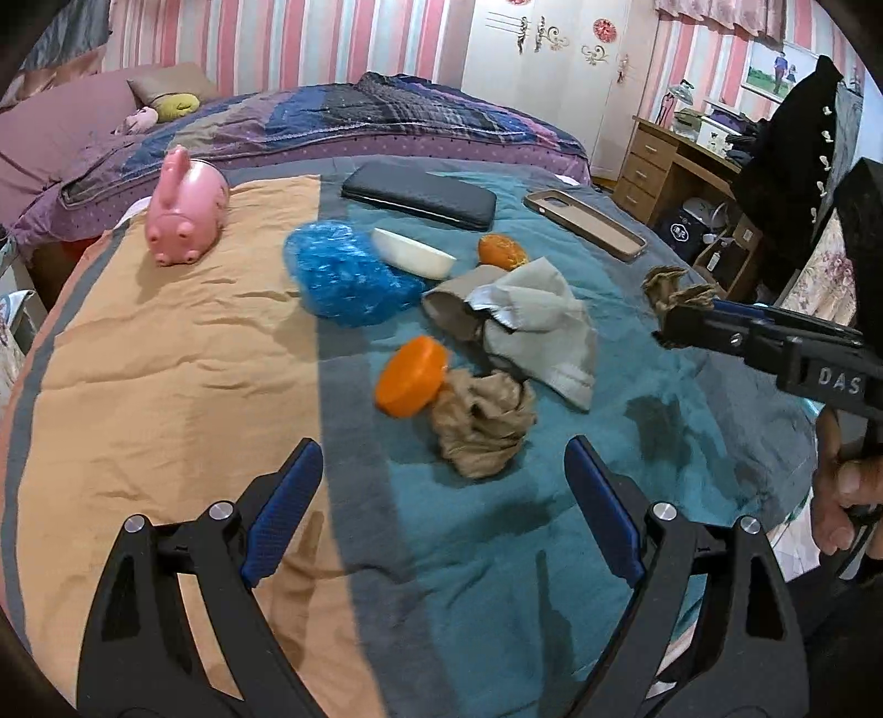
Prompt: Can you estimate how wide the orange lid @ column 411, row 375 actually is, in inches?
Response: 1.6

